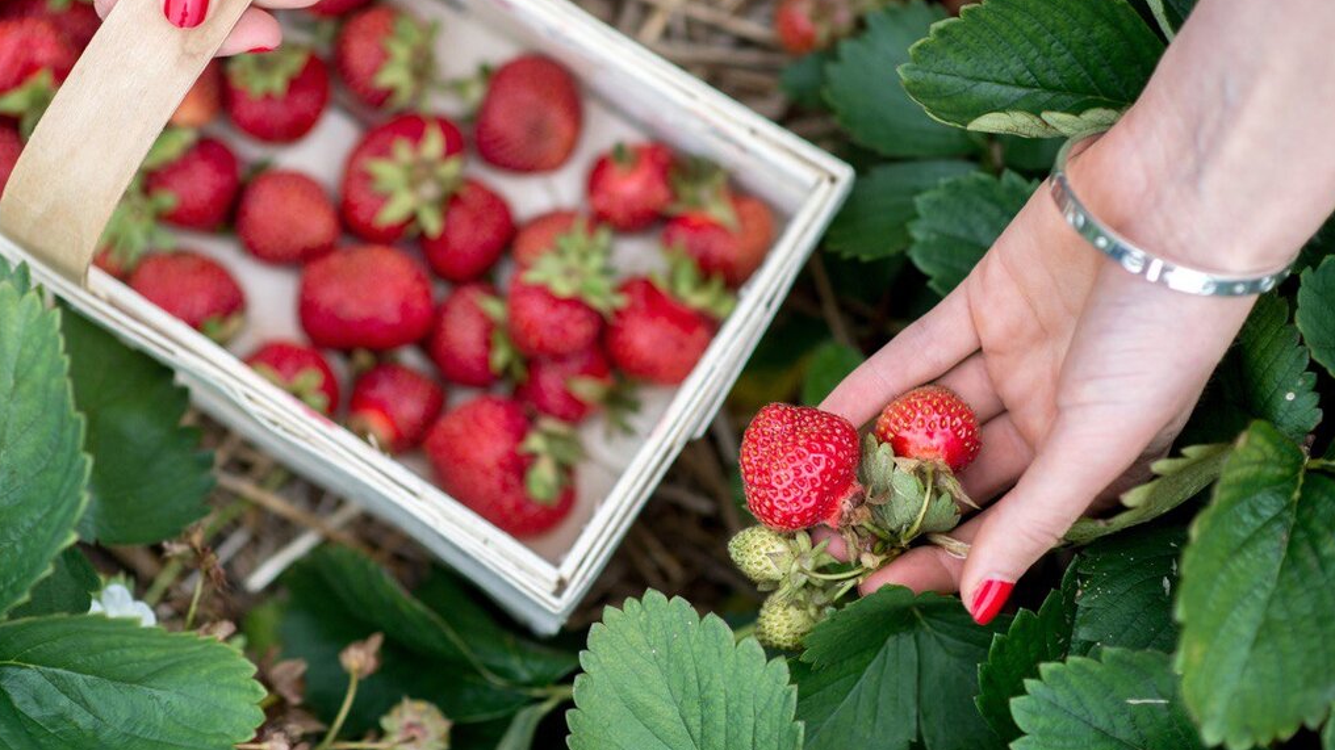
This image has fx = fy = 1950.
A ruler laid along the bangle bracelet at pixel [1143, 258] would read about six centimetres.
The real-world distance between the bangle bracelet at pixel [1143, 258] and the strawberry leaf at pixel [1033, 62] is approximately nine centimetres.
